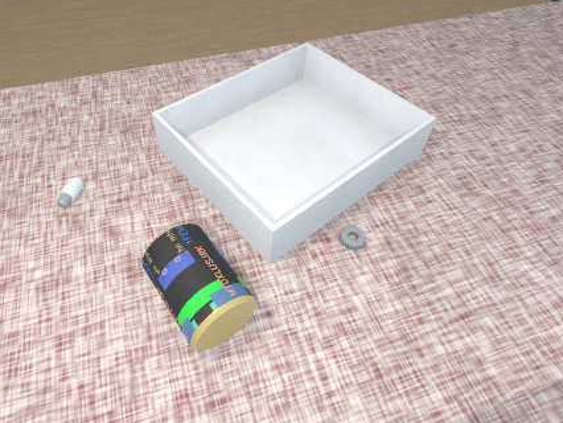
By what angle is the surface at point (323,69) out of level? 90 deg
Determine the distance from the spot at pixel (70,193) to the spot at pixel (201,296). 25.5 cm
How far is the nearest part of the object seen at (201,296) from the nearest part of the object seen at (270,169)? 4.7 cm
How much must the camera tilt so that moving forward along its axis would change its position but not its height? 53 deg
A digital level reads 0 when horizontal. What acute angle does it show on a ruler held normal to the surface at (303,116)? 90 deg
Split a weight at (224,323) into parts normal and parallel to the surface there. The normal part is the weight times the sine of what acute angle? 0 deg
